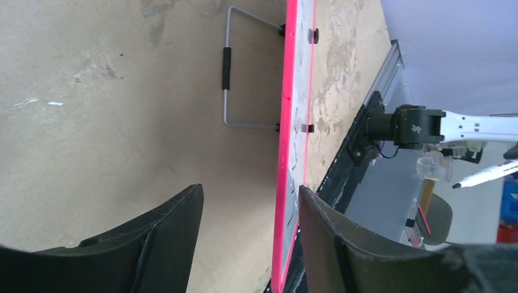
the white marker near x=492, y=173 left or right of hand: Right.
fingers to the white marker near x=492, y=173 forward along the approach axis: 40mm.
